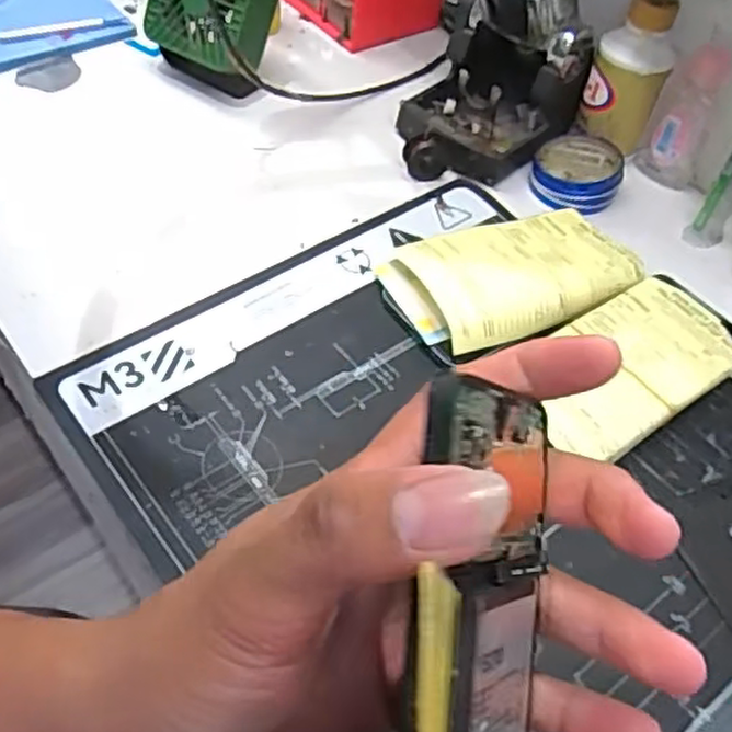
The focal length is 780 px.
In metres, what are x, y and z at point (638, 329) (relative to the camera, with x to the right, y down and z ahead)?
(0.160, -0.022, 0.471)

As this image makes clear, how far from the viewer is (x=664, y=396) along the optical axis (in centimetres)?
43.9

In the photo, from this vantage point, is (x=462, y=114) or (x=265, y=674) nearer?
(x=265, y=674)

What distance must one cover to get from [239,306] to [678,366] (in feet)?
0.851

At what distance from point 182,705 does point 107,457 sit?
24.4cm

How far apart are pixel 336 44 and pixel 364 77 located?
5.8 cm

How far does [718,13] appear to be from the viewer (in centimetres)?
52.9

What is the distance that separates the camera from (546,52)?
1.826 feet

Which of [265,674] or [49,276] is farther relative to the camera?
[49,276]

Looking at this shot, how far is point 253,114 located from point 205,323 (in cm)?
22.2

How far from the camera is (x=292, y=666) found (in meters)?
0.177

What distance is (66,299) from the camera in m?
0.631

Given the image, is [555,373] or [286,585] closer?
[286,585]

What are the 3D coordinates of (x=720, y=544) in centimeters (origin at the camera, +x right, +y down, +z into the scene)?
(17.7, 8.9, 40.5)

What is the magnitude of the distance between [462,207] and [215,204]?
0.615ft

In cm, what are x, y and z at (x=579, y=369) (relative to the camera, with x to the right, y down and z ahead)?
(5.8, 0.1, 21.9)

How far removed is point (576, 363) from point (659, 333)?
0.276 m

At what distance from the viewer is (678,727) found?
350mm

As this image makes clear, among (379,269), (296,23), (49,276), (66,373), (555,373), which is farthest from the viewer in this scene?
(296,23)

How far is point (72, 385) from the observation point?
42.6cm

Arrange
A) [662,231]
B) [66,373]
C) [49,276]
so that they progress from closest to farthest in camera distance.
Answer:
[66,373]
[662,231]
[49,276]

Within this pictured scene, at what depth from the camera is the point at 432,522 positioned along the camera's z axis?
0.157m

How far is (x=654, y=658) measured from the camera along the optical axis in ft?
0.661
